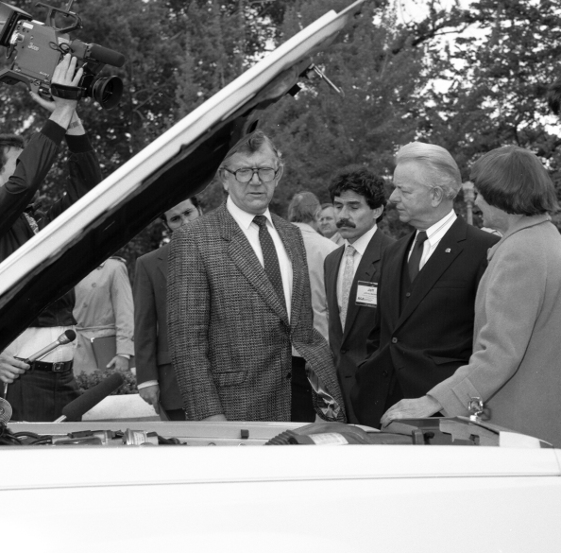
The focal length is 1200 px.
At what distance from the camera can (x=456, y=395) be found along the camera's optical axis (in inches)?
166

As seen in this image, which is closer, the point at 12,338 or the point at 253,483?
the point at 253,483

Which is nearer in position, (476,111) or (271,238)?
(271,238)

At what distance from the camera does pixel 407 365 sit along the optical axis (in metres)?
4.86

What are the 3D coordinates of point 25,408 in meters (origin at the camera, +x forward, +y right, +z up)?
(5.68, -1.20, -0.62)

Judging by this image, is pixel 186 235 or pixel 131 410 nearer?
pixel 186 235

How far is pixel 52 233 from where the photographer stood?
9.22 feet

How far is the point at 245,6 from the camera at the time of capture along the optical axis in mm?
35590

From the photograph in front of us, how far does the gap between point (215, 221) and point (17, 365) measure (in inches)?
41.3

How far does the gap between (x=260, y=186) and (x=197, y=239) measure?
0.35 meters

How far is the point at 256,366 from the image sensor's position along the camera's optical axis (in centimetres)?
482

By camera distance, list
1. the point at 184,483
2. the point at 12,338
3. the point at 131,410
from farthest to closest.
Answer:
the point at 131,410
the point at 12,338
the point at 184,483

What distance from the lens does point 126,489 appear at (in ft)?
8.51

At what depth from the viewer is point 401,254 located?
514cm

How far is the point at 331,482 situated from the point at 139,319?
12.2 ft

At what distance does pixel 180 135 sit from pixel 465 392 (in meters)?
1.76

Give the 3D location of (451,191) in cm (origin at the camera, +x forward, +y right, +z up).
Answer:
(502, 72, 36)

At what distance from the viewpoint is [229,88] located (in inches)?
113

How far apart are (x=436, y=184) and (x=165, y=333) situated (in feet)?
6.08

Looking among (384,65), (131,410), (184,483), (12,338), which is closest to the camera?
(184,483)

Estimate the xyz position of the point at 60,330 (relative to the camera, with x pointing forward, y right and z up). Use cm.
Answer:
(557, -101, -25)

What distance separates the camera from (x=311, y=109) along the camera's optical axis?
24.6 meters

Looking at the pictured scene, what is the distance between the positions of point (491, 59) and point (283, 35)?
481 cm
